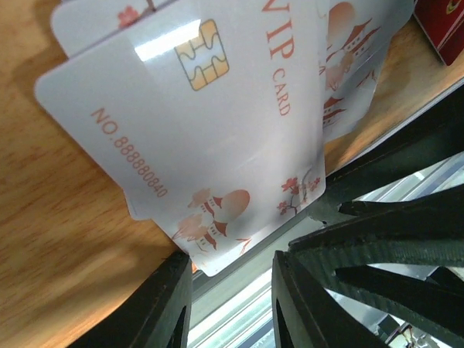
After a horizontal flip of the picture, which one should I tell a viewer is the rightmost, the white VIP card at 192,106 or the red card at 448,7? The white VIP card
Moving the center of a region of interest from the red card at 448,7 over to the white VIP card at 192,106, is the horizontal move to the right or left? Left
